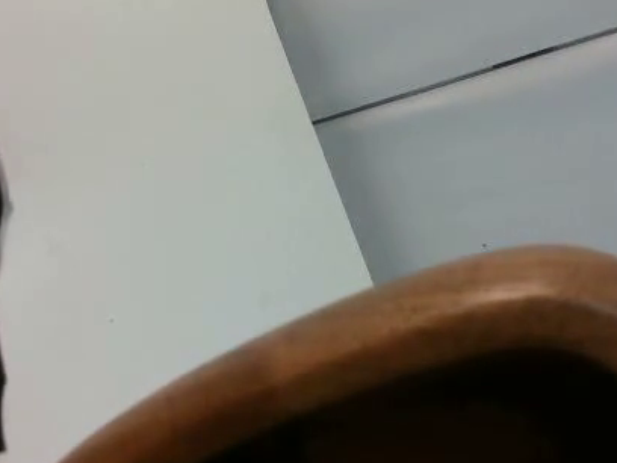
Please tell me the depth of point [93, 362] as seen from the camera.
18 inches
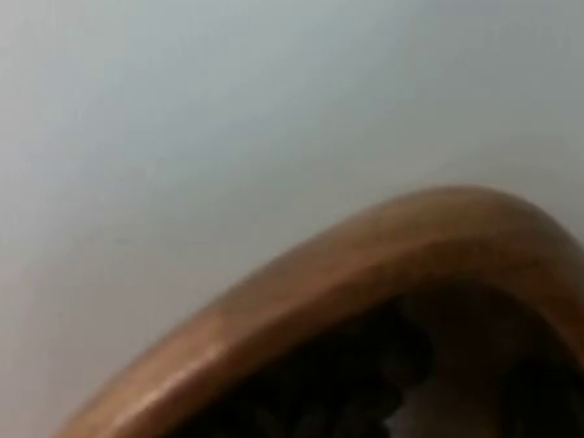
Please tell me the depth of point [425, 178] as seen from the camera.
5 inches
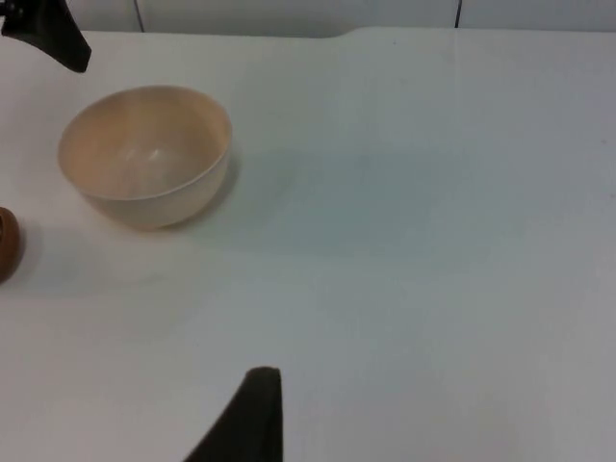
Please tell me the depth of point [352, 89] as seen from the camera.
25 inches
